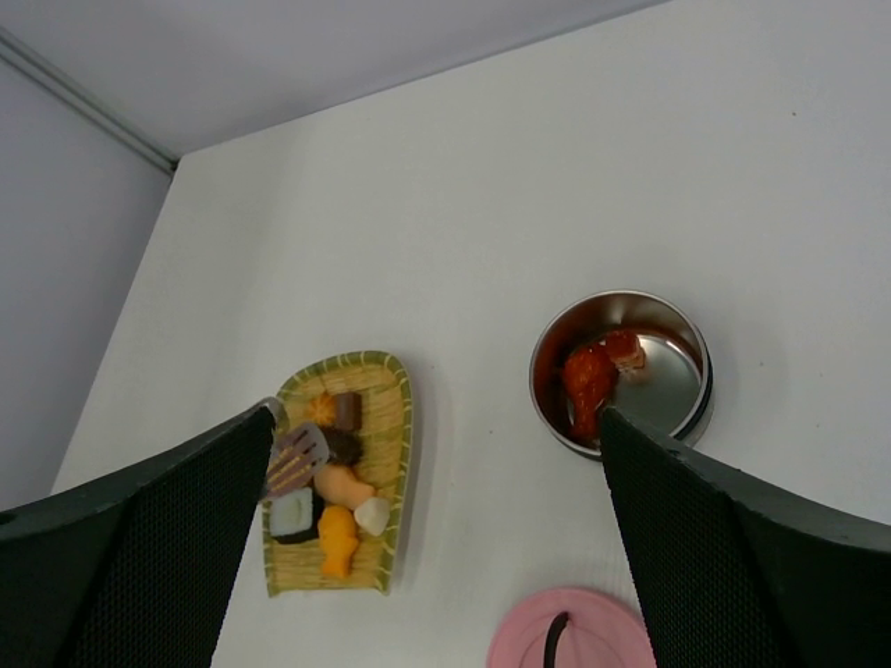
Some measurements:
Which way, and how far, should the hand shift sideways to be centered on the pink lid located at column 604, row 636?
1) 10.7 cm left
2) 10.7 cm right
2) 10.7 cm right

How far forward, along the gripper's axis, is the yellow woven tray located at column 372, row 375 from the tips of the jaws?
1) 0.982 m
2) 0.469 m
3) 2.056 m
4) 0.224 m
4) 0.224 m

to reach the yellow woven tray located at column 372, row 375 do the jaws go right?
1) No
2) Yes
1) No

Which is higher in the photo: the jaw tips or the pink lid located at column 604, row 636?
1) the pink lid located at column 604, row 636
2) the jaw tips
2) the jaw tips

